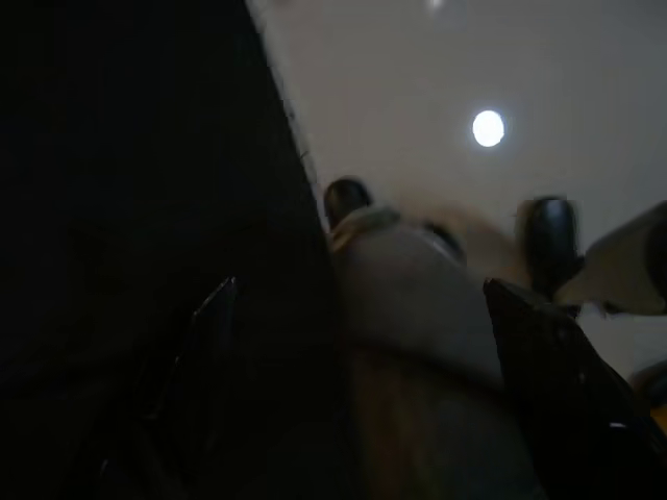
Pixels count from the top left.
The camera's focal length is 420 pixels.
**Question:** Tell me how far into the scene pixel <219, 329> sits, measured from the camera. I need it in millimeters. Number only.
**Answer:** 90

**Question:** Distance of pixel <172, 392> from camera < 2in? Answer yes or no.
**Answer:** No

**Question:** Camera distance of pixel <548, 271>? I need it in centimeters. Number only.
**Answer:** 57.6

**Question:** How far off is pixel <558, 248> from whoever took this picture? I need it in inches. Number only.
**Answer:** 22.5

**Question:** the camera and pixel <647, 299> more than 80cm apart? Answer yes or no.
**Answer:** No

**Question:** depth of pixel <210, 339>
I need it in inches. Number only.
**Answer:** 3.4

